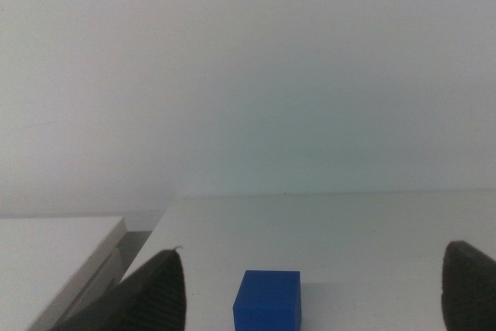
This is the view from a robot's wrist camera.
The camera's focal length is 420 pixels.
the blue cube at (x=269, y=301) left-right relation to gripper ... Left.
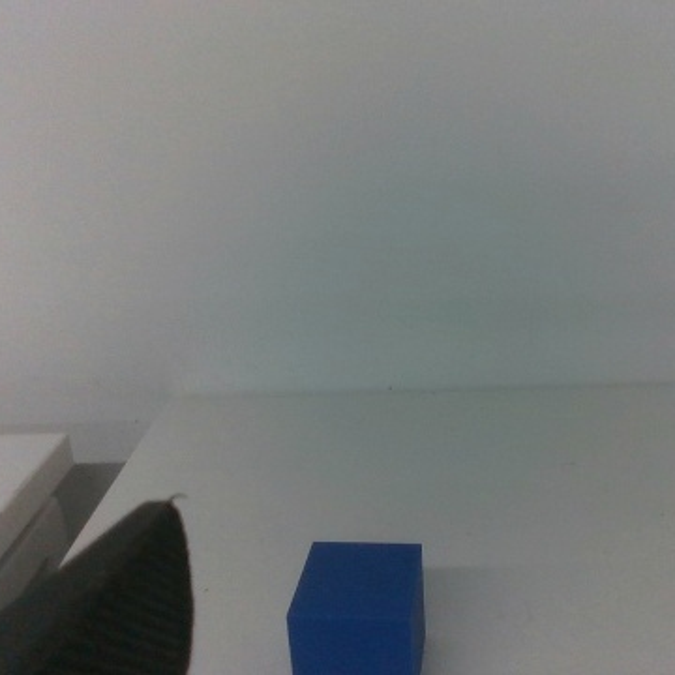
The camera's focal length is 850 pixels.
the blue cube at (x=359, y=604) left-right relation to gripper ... Left.
